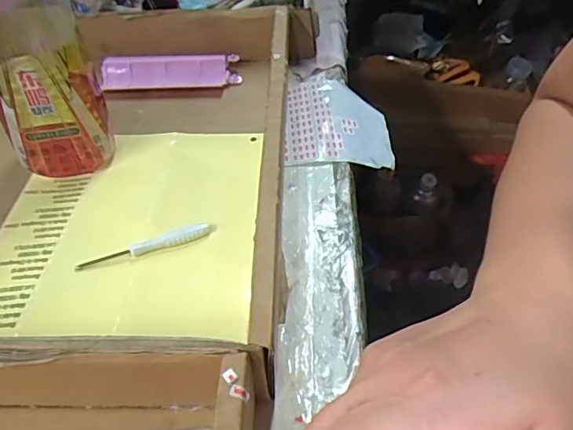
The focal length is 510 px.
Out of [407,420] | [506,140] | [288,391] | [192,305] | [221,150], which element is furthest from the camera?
[506,140]

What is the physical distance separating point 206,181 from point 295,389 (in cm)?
16.8

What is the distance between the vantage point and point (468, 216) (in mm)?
1082

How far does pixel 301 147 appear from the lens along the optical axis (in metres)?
0.414

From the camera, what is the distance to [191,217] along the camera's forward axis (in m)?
0.347

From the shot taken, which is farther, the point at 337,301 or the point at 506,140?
the point at 506,140

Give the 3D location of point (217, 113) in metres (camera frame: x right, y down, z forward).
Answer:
(-0.059, -0.087, 0.439)

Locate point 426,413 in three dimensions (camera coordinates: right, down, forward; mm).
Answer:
(39, 55, 143)

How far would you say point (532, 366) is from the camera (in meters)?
0.151

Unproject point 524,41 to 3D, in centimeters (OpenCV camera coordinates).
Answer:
(52.4, -38.3, 113.3)

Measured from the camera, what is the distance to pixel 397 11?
89.6 centimetres

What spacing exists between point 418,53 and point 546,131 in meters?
0.613

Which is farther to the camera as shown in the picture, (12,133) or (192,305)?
(12,133)

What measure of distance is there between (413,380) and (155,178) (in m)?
0.270

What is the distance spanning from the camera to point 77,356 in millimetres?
233

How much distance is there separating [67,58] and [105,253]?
0.126 m

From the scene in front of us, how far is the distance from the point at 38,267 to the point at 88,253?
30 mm

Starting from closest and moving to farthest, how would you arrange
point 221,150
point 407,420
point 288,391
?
point 407,420, point 288,391, point 221,150

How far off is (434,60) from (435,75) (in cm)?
2.9

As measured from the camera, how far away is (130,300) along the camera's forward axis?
0.303m

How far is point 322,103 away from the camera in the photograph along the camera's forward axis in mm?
447

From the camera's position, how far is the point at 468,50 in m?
0.935

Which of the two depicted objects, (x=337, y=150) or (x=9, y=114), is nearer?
(x=9, y=114)
